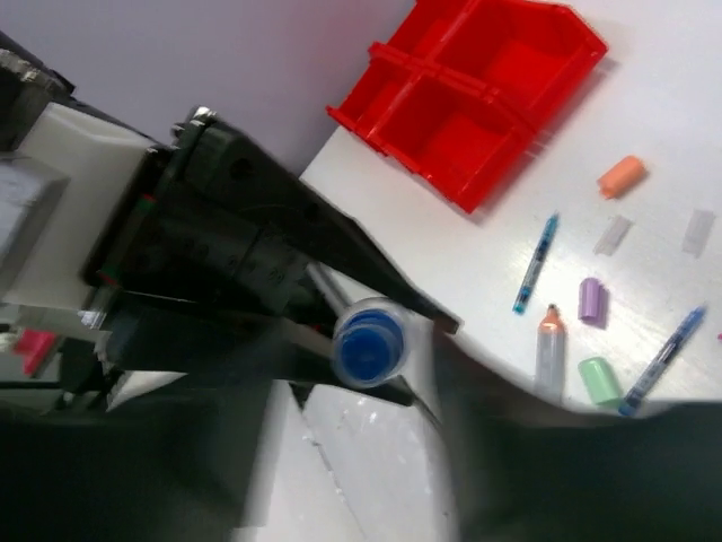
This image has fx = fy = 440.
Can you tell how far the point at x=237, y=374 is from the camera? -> 3.6 inches
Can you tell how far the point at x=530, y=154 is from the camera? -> 21.2 inches
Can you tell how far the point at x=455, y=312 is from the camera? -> 20.8 inches
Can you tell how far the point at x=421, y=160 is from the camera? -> 25.4 inches
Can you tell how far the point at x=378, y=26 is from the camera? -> 30.8 inches
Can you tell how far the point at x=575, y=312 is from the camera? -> 17.5 inches
